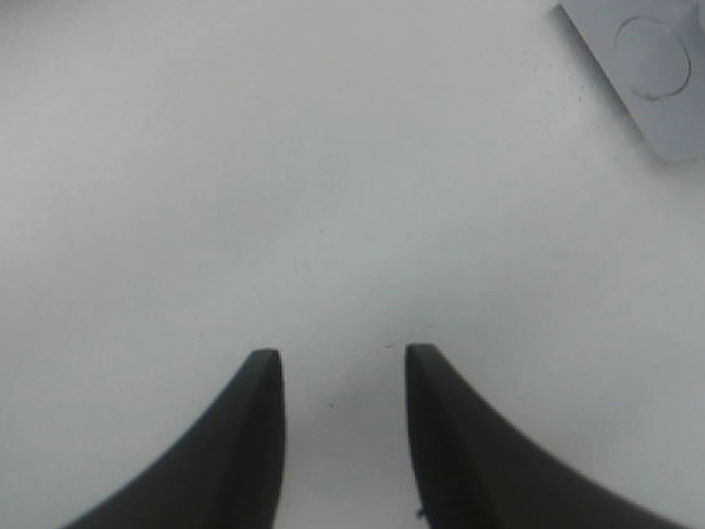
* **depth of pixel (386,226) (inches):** 10.7
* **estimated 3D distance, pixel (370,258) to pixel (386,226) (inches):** 0.6
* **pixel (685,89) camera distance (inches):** 9.3
